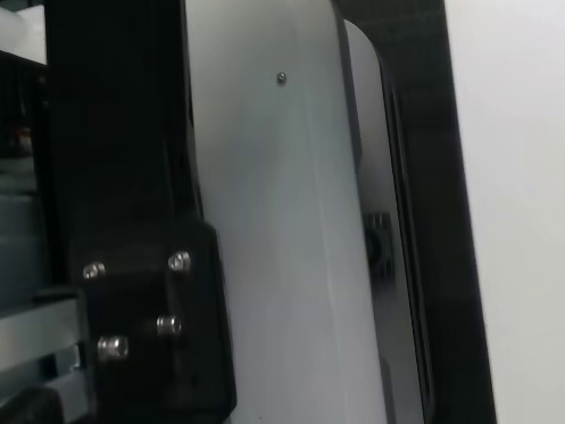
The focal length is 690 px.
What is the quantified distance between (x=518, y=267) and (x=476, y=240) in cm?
2.1

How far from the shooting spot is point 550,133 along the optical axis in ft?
0.963

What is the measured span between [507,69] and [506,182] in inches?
1.90

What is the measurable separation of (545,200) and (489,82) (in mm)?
57

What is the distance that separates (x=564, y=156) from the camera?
292mm

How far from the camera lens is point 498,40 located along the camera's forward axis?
29.9cm

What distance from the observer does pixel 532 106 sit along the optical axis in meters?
0.295

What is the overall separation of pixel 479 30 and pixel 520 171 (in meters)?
0.064

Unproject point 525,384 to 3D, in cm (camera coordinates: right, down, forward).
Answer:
(10.8, 7.7, 30.4)

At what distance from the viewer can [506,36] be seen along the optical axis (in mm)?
298

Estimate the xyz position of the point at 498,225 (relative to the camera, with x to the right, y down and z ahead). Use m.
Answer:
(0.095, 0.006, 0.303)

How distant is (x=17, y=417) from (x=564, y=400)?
0.257 meters

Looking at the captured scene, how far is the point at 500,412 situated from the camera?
1.010 ft

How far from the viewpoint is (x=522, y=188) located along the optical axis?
11.77 inches

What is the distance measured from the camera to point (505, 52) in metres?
0.298

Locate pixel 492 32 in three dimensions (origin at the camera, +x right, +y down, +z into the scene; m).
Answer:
(0.091, -0.077, 0.300)

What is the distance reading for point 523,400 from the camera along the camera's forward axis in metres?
0.304
